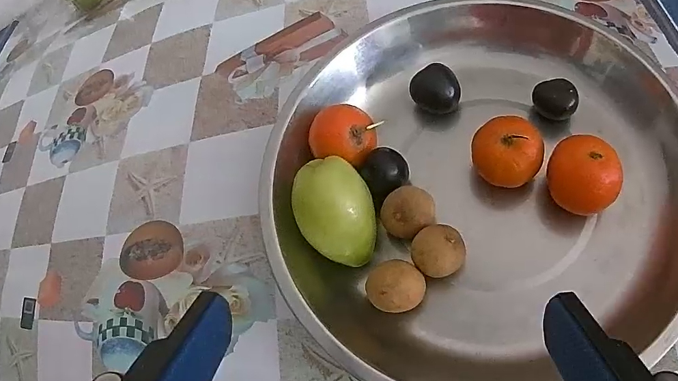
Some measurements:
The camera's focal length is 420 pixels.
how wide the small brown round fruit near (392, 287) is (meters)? Just about 0.027 meters.
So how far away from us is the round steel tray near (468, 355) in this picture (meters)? Approximately 0.177 meters.
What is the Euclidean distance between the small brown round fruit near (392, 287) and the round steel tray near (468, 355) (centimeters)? Just about 4.8 centimeters.
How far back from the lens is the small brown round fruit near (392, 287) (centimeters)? About 18.1 centimeters.
